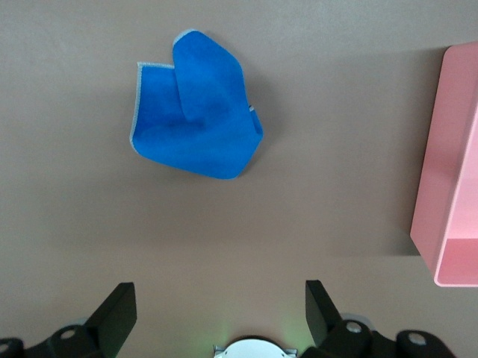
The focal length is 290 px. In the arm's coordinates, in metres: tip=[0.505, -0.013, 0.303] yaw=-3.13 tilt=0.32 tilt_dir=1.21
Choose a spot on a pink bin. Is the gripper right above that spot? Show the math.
Pink bin: at (445, 216)
Spot straight below the gripper: (252, 147)
Gap right in the picture ~ 0.253 m
Gap up in the picture ~ -0.074 m
Picture right, in the arm's axes = (cos(yaw), sin(yaw)) = (cos(-3.13), sin(-3.13)) = (-1.000, -0.012)
Picture up, in the arm's axes = (-sin(yaw), cos(yaw)) = (0.012, -1.000)
Move = gap right * picture right + gap up * picture up = 0.253 * (-1.000, -0.012) + (-0.074) * (0.012, -1.000) = (-0.254, 0.071) m
Goal = tip + move = (0.505, -0.013) + (-0.254, 0.071) = (0.251, 0.058) m
Length of the move = sqrt((-0.254)**2 + 0.071**2) = 0.264 m
Lined up (within 0.02 m)? 0.264 >= 0.02, so no
